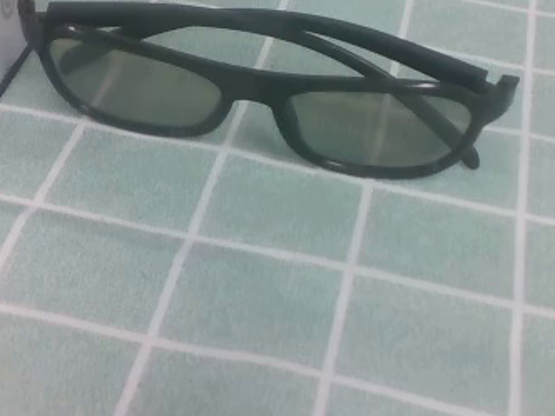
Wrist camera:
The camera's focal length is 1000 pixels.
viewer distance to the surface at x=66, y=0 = 346 millimetres
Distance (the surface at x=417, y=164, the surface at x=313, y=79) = 44 millimetres
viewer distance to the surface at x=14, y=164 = 311 millimetres
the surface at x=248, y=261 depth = 291 millimetres
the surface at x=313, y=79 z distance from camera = 321 millimetres
